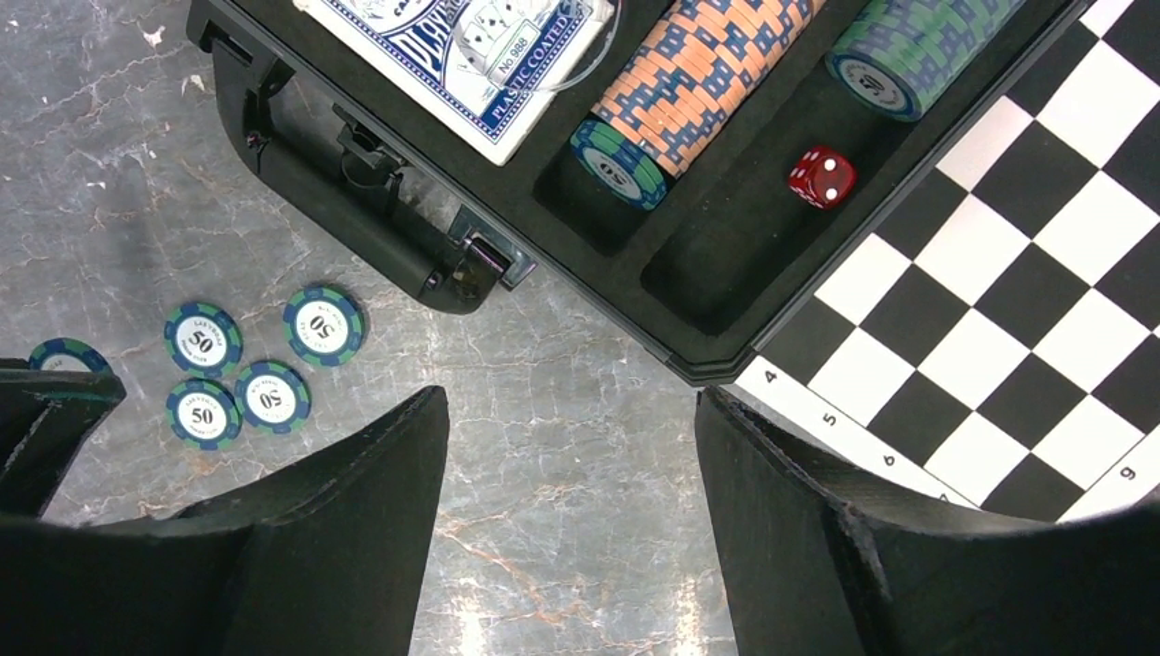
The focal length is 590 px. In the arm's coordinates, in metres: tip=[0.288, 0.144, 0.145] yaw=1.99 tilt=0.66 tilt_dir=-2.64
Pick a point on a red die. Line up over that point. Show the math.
Red die: pixel (824, 176)
Spot straight below the gripper: (593, 299)
Offset right in the picture ~ 0.087 m
Offset up in the picture ~ 0.055 m
Picture right, in the arm's axes = (cos(yaw), sin(yaw)) = (cos(1.99), sin(1.99)) = (-0.407, 0.913)
Picture up, in the arm's axes = (-sin(yaw), cos(yaw)) = (-0.913, -0.407)
Move = offset right * picture right + offset up * picture up = 0.087 * (-0.407, 0.913) + 0.055 * (-0.913, -0.407) = (-0.086, 0.057) m
Goal = tip + move = (0.288, 0.144) + (-0.086, 0.057) = (0.202, 0.201) m
Distance to move = sqrt((-0.086)**2 + 0.057**2) = 0.103 m
Already lined up (within 0.02 m)? 0.103 >= 0.02, so no
